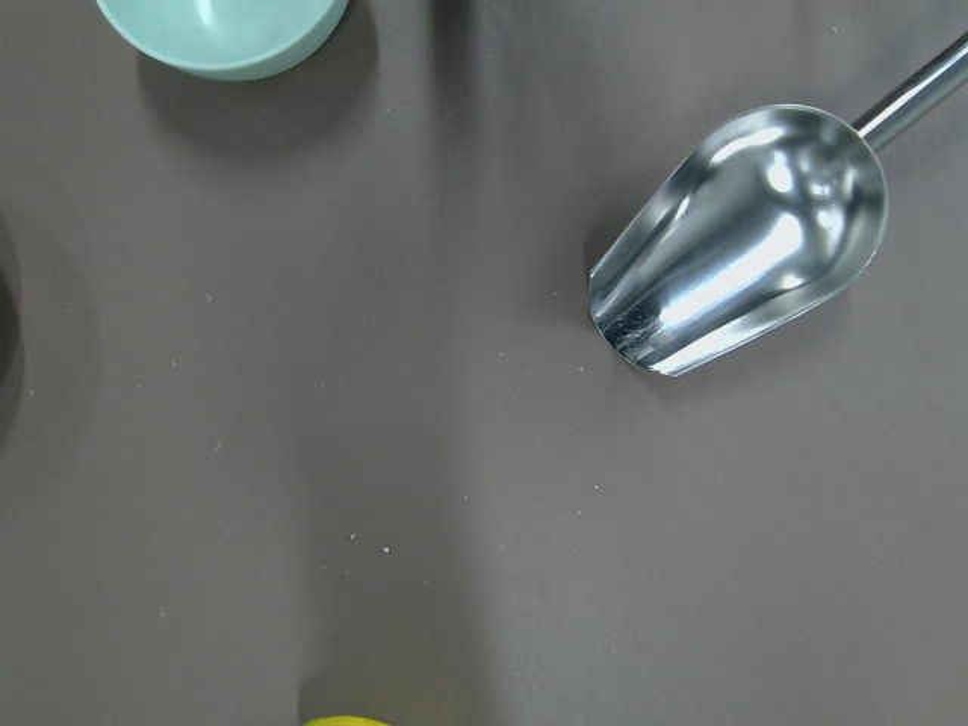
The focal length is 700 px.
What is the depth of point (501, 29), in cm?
38.2
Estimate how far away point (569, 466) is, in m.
0.377
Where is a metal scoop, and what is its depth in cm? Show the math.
Position in the image: (767, 220)
Edges: (744, 114), (843, 287)
Span in the image = sqrt((843 - 744)^2 + (287 - 114)^2) = 199 px
Real span ≈ 9.6 cm
Distance = focal length * real span / span in the image = 700 * 9.6 / 199 = 33.8 cm
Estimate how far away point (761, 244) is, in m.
0.348
